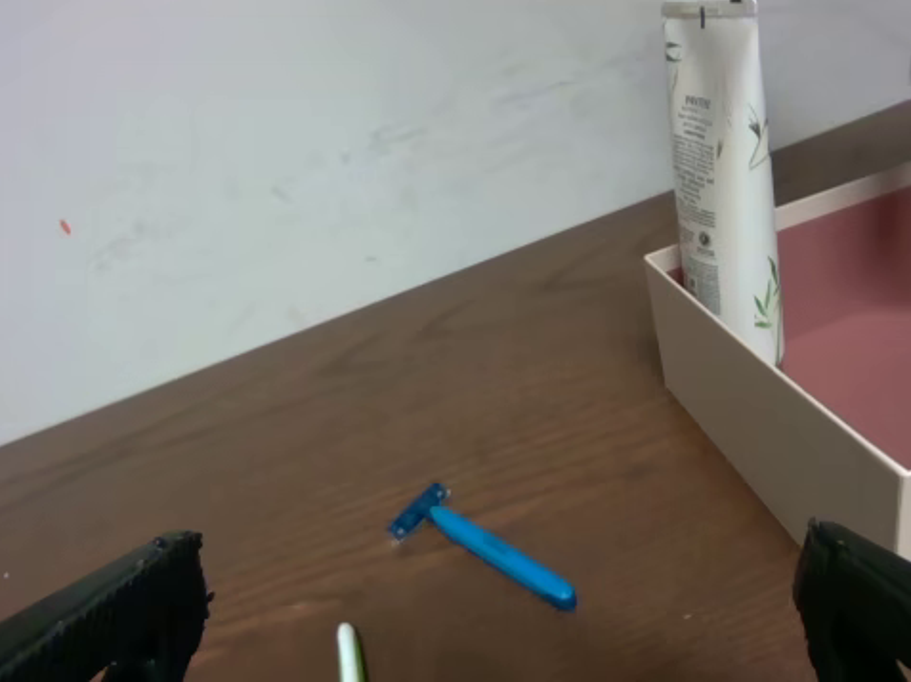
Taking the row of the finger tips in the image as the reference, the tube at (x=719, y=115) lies above it.
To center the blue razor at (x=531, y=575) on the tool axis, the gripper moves 21 millimetres right and 151 millimetres down.
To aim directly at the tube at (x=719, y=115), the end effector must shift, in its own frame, up.
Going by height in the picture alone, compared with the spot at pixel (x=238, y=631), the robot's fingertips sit higher.
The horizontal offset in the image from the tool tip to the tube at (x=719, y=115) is 104 millimetres right.
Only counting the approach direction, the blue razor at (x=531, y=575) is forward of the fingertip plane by 137 millimetres.
